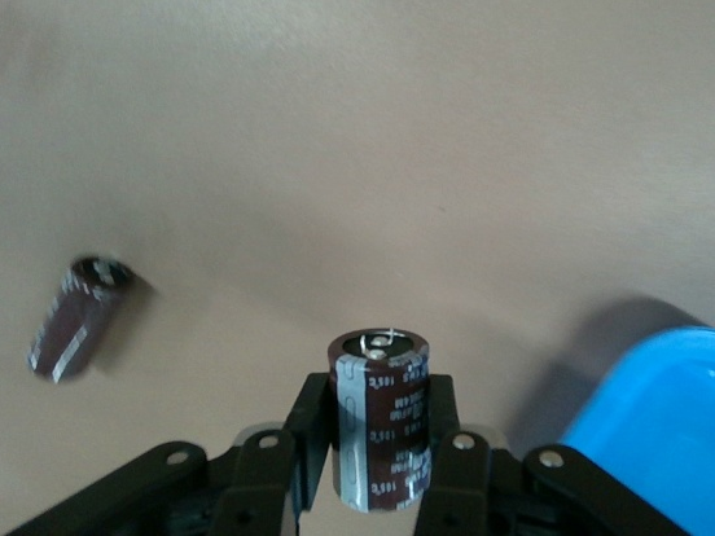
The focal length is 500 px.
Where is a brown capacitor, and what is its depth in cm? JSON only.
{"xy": [378, 413], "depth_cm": 13.6}
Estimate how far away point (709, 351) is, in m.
0.211
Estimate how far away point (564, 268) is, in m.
0.245
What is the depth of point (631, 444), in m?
0.254
